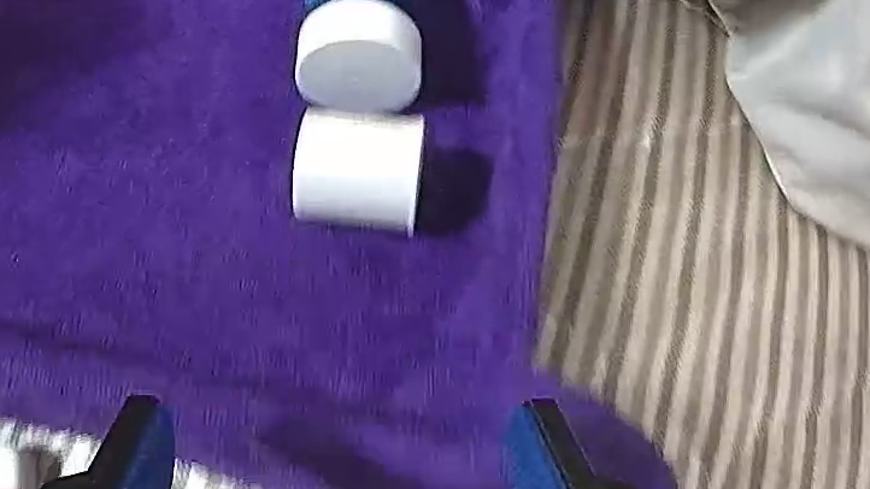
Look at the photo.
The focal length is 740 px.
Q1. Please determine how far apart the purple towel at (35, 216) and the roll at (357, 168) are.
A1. about 10.0 centimeters

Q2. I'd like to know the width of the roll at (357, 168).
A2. about 3.2 centimeters

